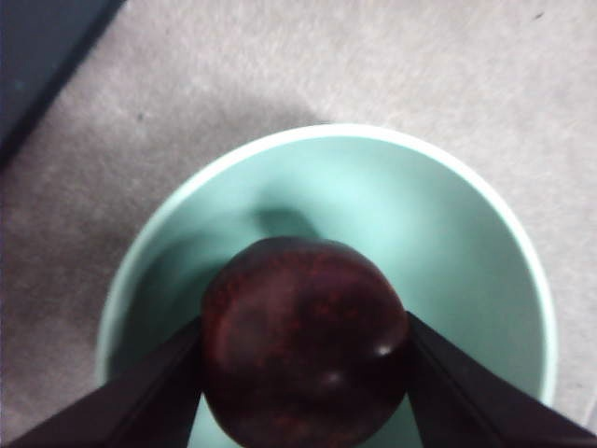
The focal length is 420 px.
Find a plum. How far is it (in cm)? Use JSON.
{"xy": [305, 327], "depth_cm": 9.7}
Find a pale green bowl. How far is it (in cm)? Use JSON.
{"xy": [376, 190], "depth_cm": 14.8}
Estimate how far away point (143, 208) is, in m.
0.158
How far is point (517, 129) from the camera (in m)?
0.189
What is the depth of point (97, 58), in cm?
15.9
